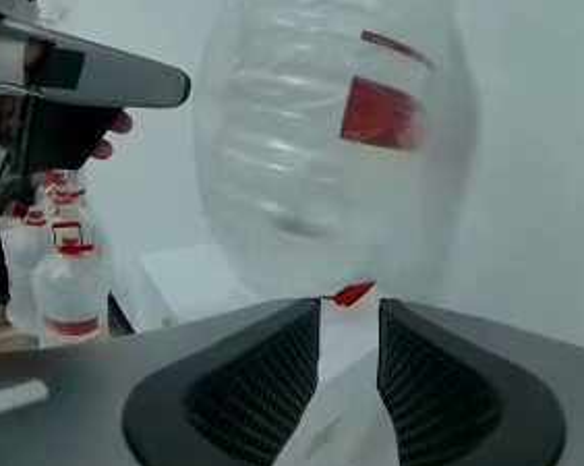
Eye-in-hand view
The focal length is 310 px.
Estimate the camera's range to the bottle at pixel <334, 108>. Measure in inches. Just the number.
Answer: 9.6
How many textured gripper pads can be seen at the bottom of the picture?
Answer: Two
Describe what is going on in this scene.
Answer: A gripper with dark, textured jaws is holding something thin and red, with a big see-through plastic container hanging in front of a white wall. On the left, a hand is next to a grey and black device, and several clear jugs with red caps stand below it.
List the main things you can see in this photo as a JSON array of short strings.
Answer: ["large clear plastic container with a red label", "dark gripper jaws with textured pads", "grey and black handheld device", "hand", "clear jugs with red caps", "white wall", "white box-like object"]
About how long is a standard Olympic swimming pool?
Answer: 50 metres
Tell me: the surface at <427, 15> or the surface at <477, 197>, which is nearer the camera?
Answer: surface at <427, 15>
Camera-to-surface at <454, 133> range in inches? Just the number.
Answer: 14.5
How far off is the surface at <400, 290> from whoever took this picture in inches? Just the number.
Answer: 18.1
